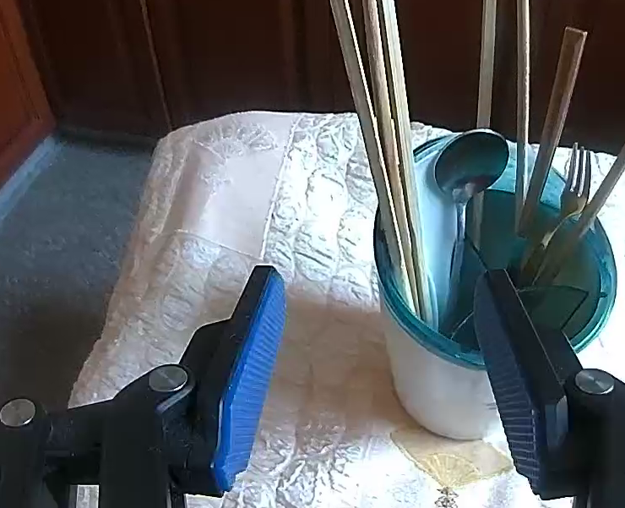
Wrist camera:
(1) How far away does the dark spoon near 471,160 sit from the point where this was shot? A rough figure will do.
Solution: 25 centimeters.
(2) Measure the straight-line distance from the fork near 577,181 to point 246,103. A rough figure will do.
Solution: 93 centimeters.
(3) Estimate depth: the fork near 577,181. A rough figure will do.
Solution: 24 centimeters.
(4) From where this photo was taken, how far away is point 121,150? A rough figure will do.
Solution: 132 centimeters.
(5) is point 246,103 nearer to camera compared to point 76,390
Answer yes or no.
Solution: No.
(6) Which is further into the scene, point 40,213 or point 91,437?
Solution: Point 40,213.
